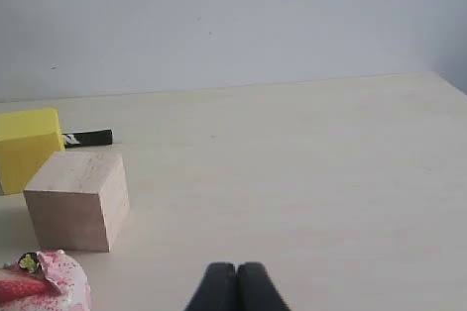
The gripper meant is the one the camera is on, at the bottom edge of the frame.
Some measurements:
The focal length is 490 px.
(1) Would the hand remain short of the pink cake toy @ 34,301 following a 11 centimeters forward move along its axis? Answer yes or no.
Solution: yes
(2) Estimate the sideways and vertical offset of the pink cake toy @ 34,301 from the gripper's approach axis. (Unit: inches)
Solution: 4.7 inches to the left; 4.4 inches down
